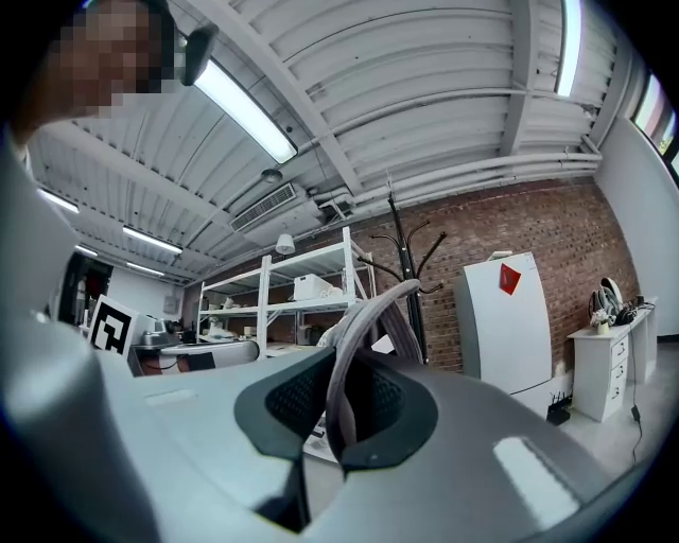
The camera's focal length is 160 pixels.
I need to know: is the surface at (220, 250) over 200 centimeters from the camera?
yes

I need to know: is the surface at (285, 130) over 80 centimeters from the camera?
yes

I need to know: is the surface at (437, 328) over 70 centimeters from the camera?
yes

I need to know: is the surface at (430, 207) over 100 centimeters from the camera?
yes

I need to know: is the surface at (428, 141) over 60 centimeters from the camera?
yes

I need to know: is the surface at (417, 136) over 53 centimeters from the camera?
yes

